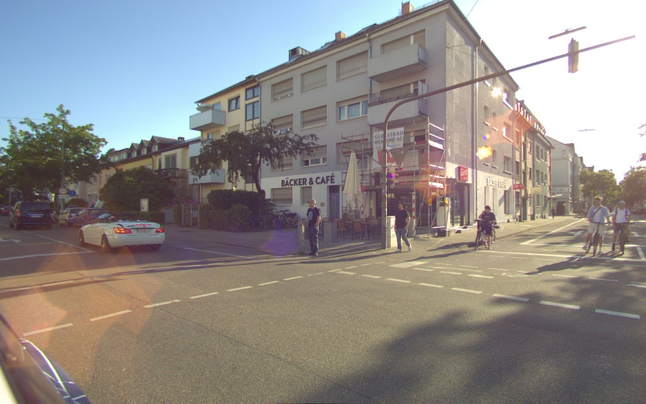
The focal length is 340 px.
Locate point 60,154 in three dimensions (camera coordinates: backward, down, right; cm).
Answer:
(-3275, -445, -2518)

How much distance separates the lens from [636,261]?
30.6 ft

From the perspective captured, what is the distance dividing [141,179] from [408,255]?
28.7 metres

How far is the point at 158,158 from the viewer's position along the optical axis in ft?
139

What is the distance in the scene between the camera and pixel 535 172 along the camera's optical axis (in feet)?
126

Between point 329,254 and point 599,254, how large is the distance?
8.60 m

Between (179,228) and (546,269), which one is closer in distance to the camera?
(546,269)

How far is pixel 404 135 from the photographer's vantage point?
17.1 m

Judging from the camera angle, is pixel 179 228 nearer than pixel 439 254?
No

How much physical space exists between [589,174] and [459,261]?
81.7 metres

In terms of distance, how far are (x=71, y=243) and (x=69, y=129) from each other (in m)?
25.9

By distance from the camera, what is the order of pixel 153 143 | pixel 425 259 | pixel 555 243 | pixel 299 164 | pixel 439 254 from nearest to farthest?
pixel 425 259, pixel 439 254, pixel 555 243, pixel 299 164, pixel 153 143

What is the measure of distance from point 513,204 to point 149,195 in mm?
33222

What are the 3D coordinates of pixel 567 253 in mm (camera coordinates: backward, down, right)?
(-11053, 1666, 8225)

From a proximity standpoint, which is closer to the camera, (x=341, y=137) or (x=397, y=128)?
(x=397, y=128)

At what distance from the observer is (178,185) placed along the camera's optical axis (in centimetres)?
3713

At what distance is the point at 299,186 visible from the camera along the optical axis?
25499 mm

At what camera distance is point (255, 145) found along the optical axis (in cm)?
1831

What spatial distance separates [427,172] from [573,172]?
259ft

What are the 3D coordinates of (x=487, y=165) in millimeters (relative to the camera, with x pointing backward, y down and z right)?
(-23969, -2445, 12095)

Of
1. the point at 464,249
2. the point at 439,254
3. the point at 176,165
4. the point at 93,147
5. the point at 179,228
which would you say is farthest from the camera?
the point at 176,165

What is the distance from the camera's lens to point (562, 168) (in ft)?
236

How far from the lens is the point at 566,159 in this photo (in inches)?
2813
